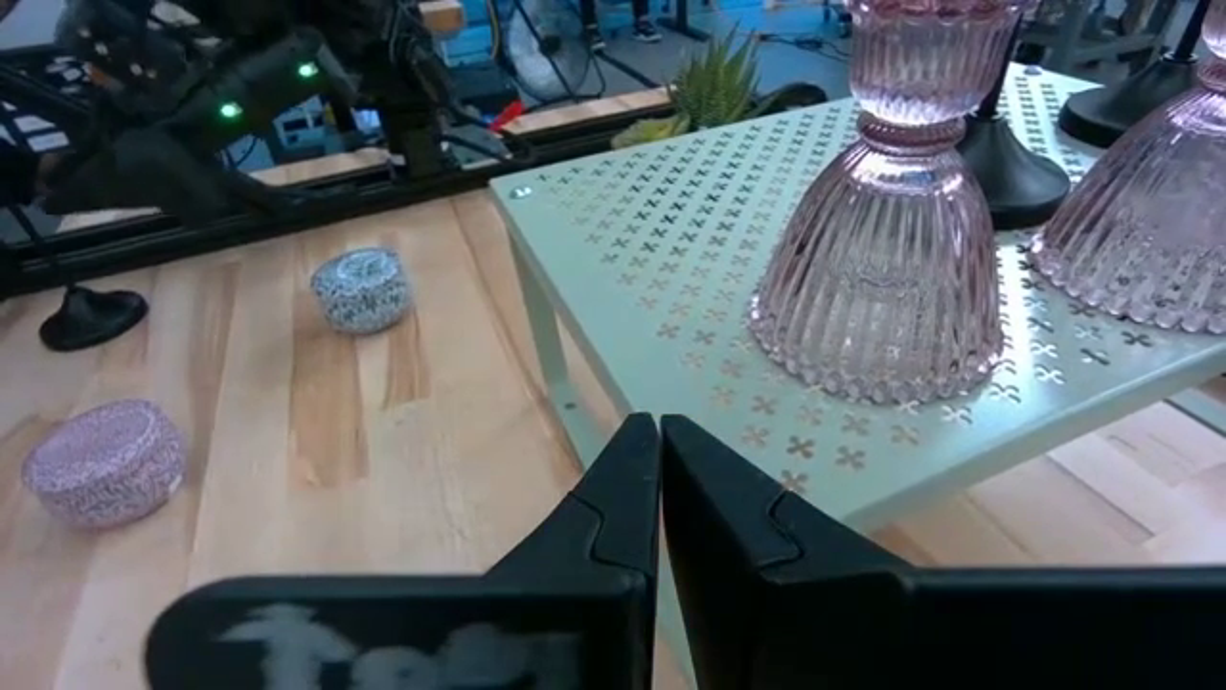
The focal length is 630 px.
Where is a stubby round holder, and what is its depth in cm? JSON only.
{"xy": [359, 284], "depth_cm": 41.4}
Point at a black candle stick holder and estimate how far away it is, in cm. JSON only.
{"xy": [1100, 112], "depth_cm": 29.0}
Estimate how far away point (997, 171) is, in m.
0.228
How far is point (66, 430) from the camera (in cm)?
31.6
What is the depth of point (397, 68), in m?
0.521
